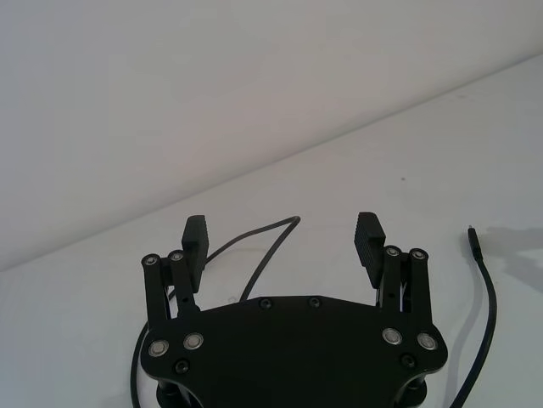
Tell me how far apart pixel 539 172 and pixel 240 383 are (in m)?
0.445

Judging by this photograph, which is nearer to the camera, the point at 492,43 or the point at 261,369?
the point at 261,369

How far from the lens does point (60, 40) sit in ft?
1.127

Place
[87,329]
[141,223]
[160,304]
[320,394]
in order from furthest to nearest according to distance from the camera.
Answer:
[141,223], [87,329], [160,304], [320,394]

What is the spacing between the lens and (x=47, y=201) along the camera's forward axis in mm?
437

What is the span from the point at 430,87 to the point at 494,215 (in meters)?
0.316

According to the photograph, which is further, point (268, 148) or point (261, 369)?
point (268, 148)

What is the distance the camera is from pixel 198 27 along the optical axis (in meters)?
0.387

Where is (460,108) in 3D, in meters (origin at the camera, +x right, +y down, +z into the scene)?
(0.311, -0.159, 0.543)

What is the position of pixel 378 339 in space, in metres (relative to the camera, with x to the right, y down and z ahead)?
(0.032, 0.040, 0.099)

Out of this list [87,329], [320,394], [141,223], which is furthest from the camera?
[141,223]

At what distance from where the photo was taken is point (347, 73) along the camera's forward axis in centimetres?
50.1

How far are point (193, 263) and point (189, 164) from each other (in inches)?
14.25

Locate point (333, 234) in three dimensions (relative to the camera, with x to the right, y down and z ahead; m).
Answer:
(0.072, 0.033, 0.389)

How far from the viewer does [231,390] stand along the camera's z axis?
87 millimetres

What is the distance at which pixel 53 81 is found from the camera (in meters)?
0.361

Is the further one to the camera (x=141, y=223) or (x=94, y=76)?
(x=141, y=223)

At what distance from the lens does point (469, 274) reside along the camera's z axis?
304mm

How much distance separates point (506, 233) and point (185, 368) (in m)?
0.349

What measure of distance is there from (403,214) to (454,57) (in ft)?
1.177

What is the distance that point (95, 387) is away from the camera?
1.018ft

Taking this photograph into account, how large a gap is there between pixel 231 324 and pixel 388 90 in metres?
0.538

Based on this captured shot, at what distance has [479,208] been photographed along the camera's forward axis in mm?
367
